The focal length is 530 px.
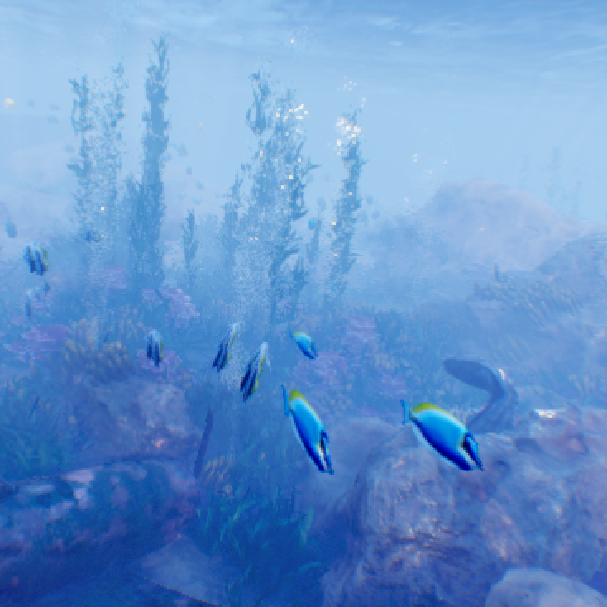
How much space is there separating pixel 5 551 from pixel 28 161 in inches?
1431

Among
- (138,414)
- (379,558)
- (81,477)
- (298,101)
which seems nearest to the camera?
(81,477)

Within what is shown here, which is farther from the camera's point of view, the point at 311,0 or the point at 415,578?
the point at 311,0

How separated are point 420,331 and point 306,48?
24847mm

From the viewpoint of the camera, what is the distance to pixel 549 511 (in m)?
8.80

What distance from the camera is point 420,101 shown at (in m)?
60.5

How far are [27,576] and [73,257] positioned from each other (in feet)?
57.0

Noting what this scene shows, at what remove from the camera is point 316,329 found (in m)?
17.5

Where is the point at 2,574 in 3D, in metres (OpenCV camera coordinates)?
(-3.62, 3.24, 6.02)

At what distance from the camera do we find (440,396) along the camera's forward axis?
1517 centimetres

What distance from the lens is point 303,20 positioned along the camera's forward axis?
2710 cm

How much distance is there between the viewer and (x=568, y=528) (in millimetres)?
8780

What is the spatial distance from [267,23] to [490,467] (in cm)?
2676

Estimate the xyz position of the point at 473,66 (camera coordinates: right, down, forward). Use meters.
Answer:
(11.05, -15.97, 36.89)

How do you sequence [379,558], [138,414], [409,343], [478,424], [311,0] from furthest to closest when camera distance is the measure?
[311,0]
[409,343]
[478,424]
[138,414]
[379,558]

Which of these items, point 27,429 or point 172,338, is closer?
point 27,429

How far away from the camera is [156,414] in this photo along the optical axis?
10.4 metres

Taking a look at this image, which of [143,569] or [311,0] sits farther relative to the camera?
[311,0]

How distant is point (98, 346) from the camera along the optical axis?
12376mm

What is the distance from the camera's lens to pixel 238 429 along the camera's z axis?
461 inches

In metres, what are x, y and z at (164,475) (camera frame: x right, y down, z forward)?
(-2.30, 2.77, 8.48)

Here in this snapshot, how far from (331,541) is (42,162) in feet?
117

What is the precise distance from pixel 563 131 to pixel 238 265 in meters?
75.6
